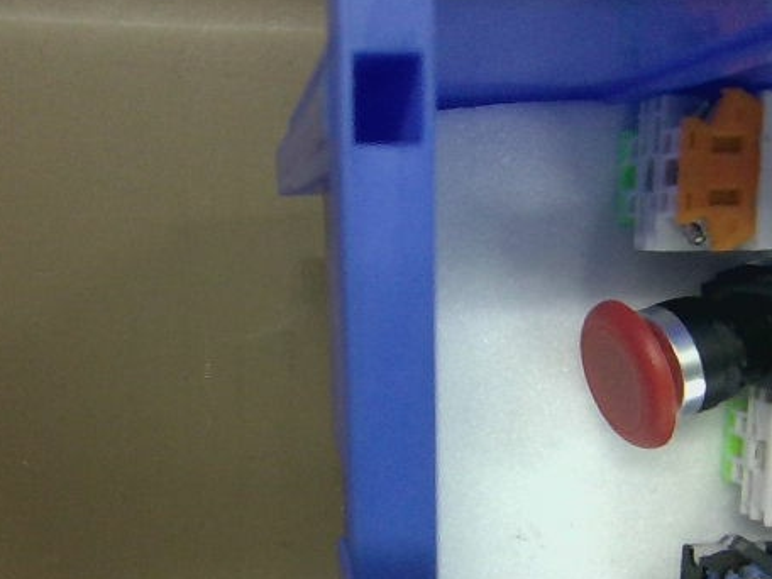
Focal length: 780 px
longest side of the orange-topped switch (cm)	4.3
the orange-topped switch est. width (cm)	2.2
